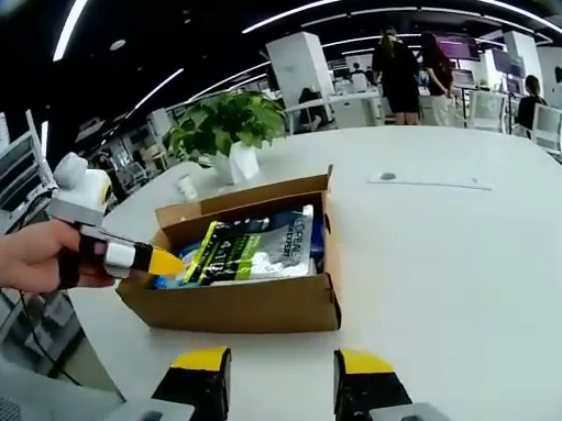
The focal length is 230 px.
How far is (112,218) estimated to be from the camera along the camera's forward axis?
1070 mm

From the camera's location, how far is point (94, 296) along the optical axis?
42.5 centimetres

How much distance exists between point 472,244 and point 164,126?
21.845 ft

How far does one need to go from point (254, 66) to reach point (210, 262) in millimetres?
6298

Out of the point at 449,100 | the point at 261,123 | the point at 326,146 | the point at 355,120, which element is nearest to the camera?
the point at 261,123

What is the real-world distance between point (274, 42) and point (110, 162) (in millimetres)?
4830

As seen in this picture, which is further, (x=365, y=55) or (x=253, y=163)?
(x=365, y=55)

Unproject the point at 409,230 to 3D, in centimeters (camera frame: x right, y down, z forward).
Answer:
(19.9, 2.5, 32.1)

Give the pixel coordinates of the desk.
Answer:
(492,277)

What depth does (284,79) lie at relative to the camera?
5.042m

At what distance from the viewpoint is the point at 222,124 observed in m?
0.621

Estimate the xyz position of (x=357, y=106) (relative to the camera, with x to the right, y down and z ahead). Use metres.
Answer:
(1.020, -1.439, 2.807)

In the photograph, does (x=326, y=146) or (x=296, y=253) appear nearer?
(x=296, y=253)

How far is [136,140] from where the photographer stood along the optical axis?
5.229 m

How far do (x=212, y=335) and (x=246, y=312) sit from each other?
81 millimetres

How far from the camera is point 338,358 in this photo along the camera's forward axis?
3.38 inches

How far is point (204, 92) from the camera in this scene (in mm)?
5567

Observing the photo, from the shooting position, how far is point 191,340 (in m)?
0.254
